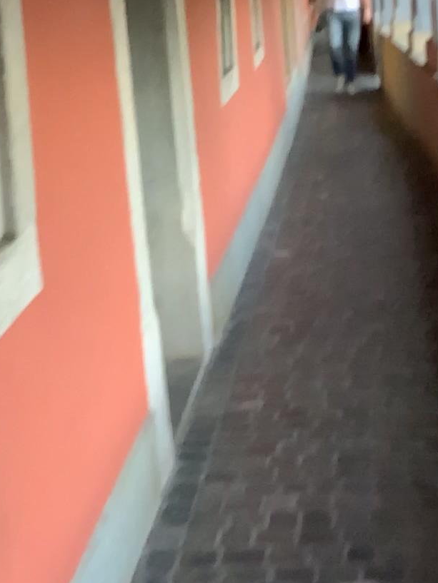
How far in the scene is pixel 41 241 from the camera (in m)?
2.35

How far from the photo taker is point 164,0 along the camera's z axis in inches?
155

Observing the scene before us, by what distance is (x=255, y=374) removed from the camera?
13.7 ft

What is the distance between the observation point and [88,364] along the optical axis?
8.49ft

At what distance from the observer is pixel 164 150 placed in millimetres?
3999

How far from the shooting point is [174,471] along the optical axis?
3.36m

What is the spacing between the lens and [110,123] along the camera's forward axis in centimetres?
265

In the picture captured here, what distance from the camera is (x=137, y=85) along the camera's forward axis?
3.85 metres

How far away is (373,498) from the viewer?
3132mm
